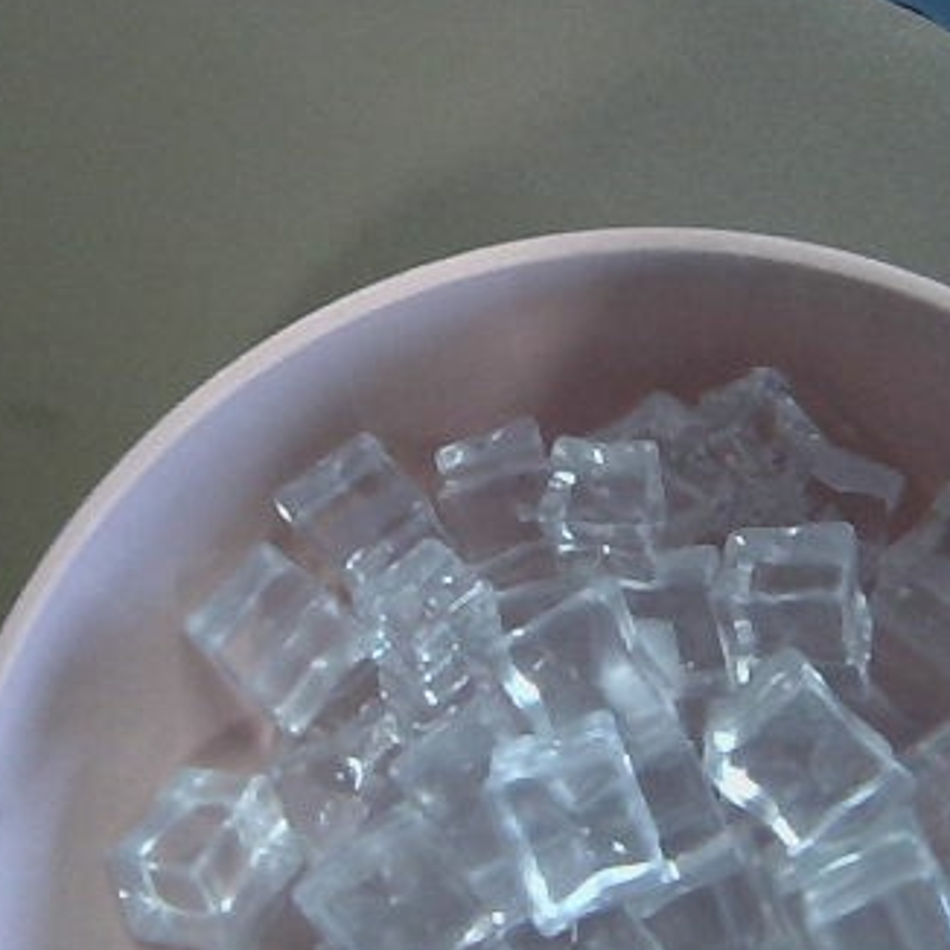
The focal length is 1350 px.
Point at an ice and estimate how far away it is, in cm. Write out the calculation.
Pixel: (272, 627)
Edge pixels: (227, 581), (336, 690)
Size in pixels = √((336 − 227)² + (690 − 581)²) = 154 px
True size ≈ 2.7 cm
Distance = focal length × true size ÷ size in pixels = 1350 × 2.7 ÷ 154 = 23.7 cm
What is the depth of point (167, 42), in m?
0.298
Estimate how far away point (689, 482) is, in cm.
23.6
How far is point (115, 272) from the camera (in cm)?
29.4
